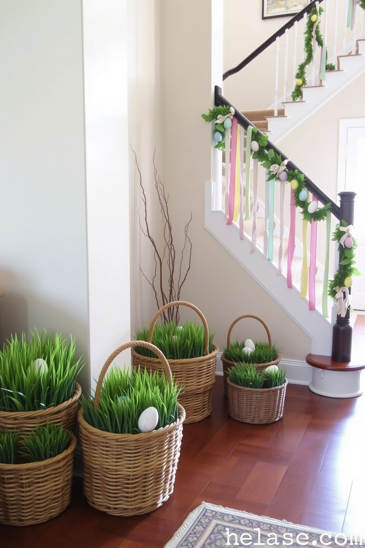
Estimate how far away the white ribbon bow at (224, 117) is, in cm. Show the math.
Endpoints: (215, 123), (234, 110)
Real size: about 15.4 cm
Size in pixels = sqrt((234 - 215)^2 + (123 - 110)^2) = 23 px
Focal length: about 510 px
Depth = focal length * real size / size in pixels = 510 * 15.4 / 23 = 341.5 cm
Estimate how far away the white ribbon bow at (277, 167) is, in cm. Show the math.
Endpoints: (269, 169), (289, 161)
Real size: about 13.3 cm
Size in pixels = sqrt((289 - 269)^2 + (169 - 161)^2) = 22 px
Depth = focal length * real size / size in pixels = 510 * 13.3 / 22 = 308.3 cm
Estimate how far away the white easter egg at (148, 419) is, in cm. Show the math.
Endpoints: (148, 407), (148, 432)
Real size: about 8.6 cm
Size in pixels = 432 - 407 = 25 px
Depth = focal length * real size / size in pixels = 510 * 8.6 / 25 = 175.4 cm
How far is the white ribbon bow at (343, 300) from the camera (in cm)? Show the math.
Endpoints: (342, 286), (344, 317)
Real size: about 18.3 cm
Size in pixels = sqrt((344 - 342)^2 + (317 - 286)^2) = 31 px
Depth = focal length * real size / size in pixels = 510 * 18.3 / 31 = 301.1 cm
